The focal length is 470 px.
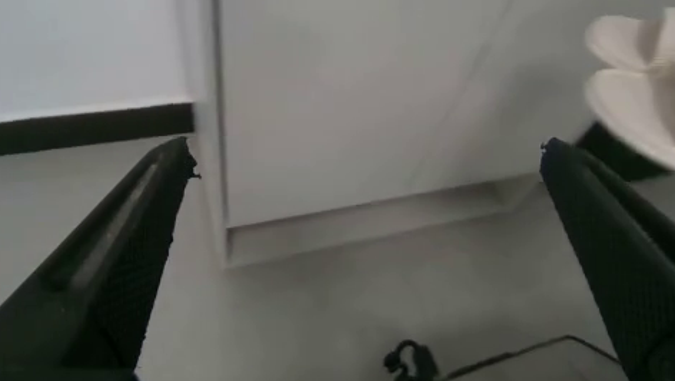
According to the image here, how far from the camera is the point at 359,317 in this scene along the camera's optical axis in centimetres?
58.9

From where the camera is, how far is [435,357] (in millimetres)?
580

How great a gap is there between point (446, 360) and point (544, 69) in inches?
14.31

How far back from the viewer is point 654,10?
377 millimetres

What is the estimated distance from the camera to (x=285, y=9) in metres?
0.27

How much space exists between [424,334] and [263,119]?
37.6cm

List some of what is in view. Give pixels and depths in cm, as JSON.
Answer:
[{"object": "floor", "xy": [303, 322], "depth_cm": 57.3}]

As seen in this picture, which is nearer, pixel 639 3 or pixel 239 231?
pixel 639 3

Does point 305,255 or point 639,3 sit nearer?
point 639,3

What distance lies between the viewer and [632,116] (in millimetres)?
206

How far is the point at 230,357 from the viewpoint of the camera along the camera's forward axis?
0.54 meters

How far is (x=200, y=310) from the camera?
1.824 ft

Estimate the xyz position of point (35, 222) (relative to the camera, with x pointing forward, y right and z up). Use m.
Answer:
(0.567, -0.373, -0.040)

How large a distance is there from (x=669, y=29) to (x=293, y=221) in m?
0.46

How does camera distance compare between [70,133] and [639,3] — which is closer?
[639,3]

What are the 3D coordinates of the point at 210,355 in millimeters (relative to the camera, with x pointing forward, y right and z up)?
(533, -144, -187)

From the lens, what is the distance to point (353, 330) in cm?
58.0

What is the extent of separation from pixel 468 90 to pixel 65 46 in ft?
1.43
